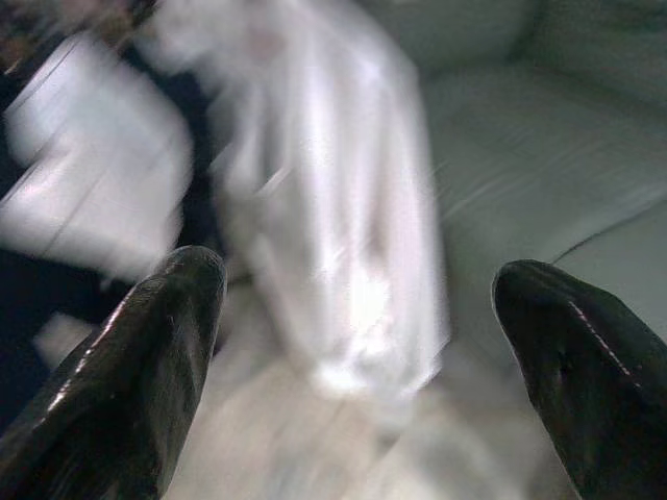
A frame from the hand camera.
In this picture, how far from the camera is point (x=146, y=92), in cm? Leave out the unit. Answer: 38.3
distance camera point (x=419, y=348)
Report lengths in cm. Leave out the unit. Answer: 72.9
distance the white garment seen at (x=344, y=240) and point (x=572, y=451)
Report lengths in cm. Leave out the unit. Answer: 56.9
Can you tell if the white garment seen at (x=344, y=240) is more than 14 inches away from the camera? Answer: Yes.
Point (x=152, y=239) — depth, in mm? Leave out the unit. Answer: 397
